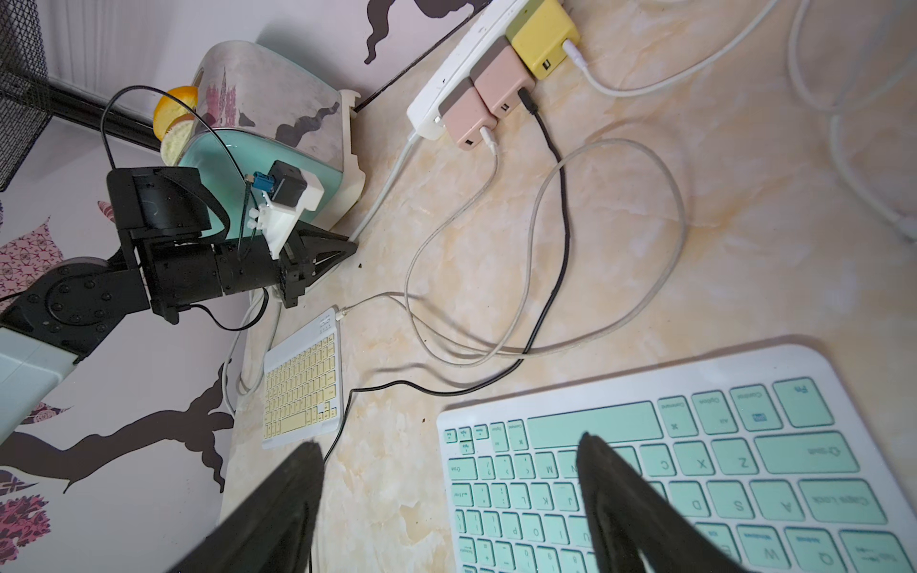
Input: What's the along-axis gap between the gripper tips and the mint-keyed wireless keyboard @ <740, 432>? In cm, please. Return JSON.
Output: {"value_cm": 5.1}
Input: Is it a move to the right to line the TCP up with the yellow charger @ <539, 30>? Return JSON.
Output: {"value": true}
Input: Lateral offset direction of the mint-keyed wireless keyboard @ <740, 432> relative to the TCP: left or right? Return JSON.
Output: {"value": "right"}
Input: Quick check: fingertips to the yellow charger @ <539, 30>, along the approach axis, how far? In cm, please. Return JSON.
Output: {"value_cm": 25.5}
